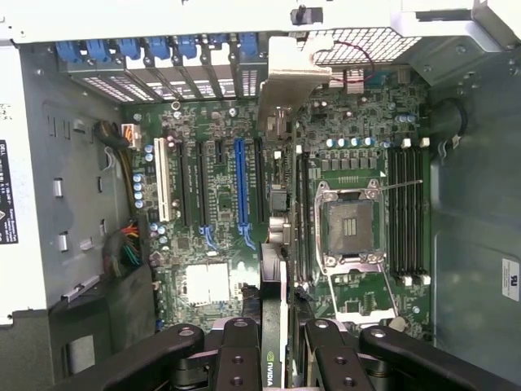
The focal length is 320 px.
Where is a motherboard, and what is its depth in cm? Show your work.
Pixel: (217, 186)
Edges: (139, 214), (428, 203)
Span in pixels = √((428 − 139)² + (214 − 203)²) = 289 px
Actual span ≈ 31.4 cm
Depth = focal length × actual span / span in pixels = 320 × 31.4 / 289 = 34.8 cm
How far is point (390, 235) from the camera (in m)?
0.352
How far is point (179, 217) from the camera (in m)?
0.343
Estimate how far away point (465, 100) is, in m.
0.285
